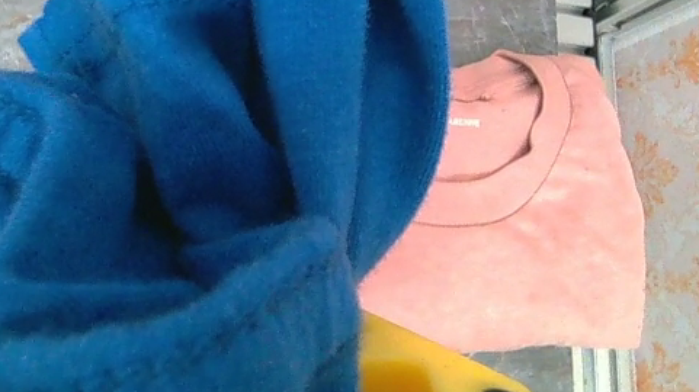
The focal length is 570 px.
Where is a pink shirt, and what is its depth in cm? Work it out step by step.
Position in the image: (523, 219)
Opposite edges: (502, 51), (502, 350)
Size in the image = 350 - 51 = 299 px
True size ~ 17.1 cm
Distance = focal length * true size / size in the image = 570 * 17.1 / 299 = 32.6 cm
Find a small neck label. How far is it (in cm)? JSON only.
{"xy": [468, 121], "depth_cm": 30.8}
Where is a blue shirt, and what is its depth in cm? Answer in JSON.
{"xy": [204, 147], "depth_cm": 6.1}
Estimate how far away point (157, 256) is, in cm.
6.1
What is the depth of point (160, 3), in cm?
6.2
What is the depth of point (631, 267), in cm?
30.5
